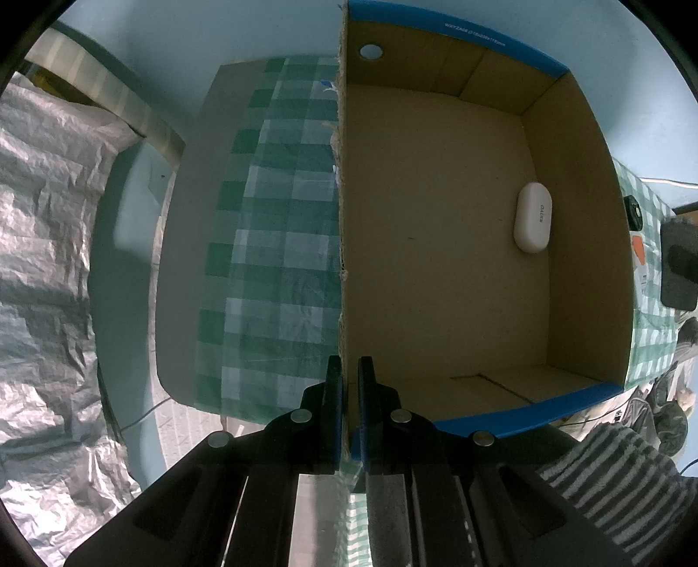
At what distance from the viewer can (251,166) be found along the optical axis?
218mm

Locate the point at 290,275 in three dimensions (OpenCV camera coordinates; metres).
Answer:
(-0.047, -0.015, 0.218)

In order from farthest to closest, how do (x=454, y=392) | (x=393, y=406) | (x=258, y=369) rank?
(x=258, y=369) → (x=454, y=392) → (x=393, y=406)

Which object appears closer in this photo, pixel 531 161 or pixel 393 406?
pixel 393 406

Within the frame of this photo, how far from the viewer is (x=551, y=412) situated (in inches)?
4.59

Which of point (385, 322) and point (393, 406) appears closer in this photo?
point (393, 406)

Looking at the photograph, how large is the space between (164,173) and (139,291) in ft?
0.896

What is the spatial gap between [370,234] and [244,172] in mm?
131

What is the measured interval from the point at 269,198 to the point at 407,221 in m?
0.122

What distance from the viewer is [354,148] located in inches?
8.70

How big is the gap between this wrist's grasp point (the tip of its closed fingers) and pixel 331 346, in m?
0.088

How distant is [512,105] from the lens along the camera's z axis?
21.2 centimetres

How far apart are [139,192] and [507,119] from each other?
637 mm

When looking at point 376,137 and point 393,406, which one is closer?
point 393,406

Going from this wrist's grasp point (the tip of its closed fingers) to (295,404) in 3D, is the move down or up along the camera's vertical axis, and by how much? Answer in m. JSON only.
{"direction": "down", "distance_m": 0.060}

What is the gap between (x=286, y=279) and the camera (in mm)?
217

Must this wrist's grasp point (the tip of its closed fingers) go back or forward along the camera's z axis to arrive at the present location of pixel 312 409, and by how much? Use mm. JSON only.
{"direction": "back", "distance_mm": 41}

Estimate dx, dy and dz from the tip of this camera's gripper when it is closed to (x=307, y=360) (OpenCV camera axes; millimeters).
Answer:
(-33, 20, 86)

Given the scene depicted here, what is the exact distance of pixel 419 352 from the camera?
21.9 centimetres

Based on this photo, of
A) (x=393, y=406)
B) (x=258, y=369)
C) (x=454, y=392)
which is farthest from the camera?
(x=258, y=369)

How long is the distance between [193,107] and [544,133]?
1.637ft

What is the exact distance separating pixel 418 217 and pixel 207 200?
0.195m

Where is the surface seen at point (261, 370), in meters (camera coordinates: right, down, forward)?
(-0.074, 0.066, 0.214)

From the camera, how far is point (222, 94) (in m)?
0.218

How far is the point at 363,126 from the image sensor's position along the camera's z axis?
0.222m

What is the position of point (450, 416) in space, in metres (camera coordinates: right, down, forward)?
(0.064, 0.076, 0.146)

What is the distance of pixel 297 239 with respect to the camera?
21.8 centimetres
